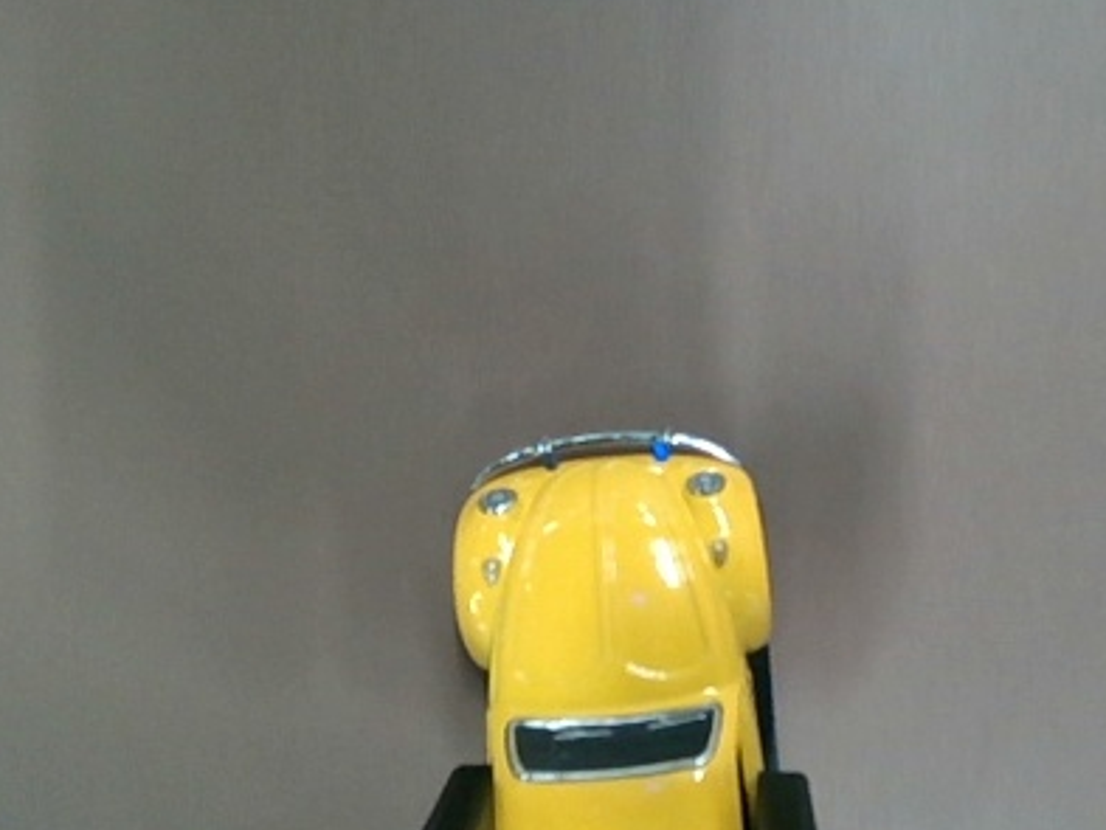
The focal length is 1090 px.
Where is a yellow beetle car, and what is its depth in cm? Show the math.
Pixel: (609, 572)
Endpoints: (493, 770), (758, 770)
Size in pixels = 758 - 493 = 265 px
True size ≈ 3.6 cm
Depth = focal length × true size / size in pixels = 1090 × 3.6 / 265 = 14.8 cm
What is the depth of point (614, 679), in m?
0.147
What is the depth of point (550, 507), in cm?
15.3
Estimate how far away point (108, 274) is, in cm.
17.6
